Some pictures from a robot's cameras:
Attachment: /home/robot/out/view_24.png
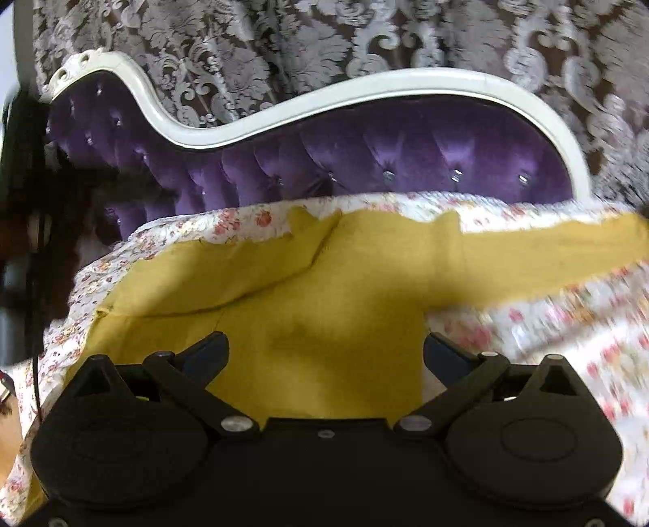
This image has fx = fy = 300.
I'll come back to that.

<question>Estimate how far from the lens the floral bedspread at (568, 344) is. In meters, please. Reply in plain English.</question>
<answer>The camera is separated from the floral bedspread at (568, 344) by 0.177 meters.</answer>
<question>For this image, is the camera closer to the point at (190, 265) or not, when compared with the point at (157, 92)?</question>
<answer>yes</answer>
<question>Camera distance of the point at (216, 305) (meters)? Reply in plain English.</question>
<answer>The point at (216, 305) lies at roughly 0.304 meters from the camera.</answer>
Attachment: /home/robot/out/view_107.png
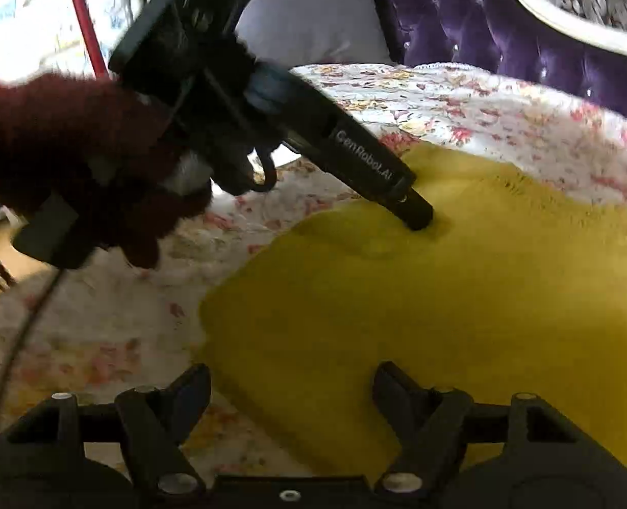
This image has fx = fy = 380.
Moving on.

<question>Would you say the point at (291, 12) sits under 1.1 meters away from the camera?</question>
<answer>yes</answer>
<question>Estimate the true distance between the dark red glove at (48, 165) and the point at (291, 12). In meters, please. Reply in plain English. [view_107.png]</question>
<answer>In the real scene, the dark red glove at (48, 165) and the point at (291, 12) are separated by 0.571 meters, point to point.</answer>
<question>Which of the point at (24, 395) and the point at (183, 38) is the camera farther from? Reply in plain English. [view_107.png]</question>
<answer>Comparing how far the point at (24, 395) and the point at (183, 38) are from the camera, the farther is the point at (24, 395).</answer>
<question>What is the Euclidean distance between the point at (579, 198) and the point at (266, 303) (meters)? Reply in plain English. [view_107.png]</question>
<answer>The point at (579, 198) and the point at (266, 303) are 0.257 meters apart.</answer>
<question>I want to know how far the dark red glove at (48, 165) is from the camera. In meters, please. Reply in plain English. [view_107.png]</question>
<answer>The depth of the dark red glove at (48, 165) is 0.127 meters.</answer>
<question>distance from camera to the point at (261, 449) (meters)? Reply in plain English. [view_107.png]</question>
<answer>In camera coordinates, the point at (261, 449) has a depth of 0.125 meters.</answer>
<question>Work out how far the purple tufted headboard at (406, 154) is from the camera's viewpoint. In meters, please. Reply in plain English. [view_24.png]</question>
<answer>The camera's distance to the purple tufted headboard at (406, 154) comes out to 0.382 meters.</answer>
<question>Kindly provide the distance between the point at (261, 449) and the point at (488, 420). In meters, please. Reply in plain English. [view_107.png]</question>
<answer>The point at (261, 449) and the point at (488, 420) sit about 0.084 meters from each other.</answer>
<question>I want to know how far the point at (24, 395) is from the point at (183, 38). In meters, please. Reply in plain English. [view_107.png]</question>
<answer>The vector from the point at (24, 395) to the point at (183, 38) has a length of 0.183 meters.</answer>
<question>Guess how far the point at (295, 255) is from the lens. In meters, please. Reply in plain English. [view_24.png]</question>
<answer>The camera's distance to the point at (295, 255) comes out to 0.349 meters.</answer>
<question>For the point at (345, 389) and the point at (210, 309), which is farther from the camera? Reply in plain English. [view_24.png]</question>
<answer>Depth comparison of the point at (345, 389) and the point at (210, 309): the farther is the point at (210, 309).</answer>
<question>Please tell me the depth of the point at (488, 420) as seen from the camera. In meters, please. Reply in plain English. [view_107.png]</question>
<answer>Looking through the camera, the point at (488, 420) is about 0.076 meters away.</answer>
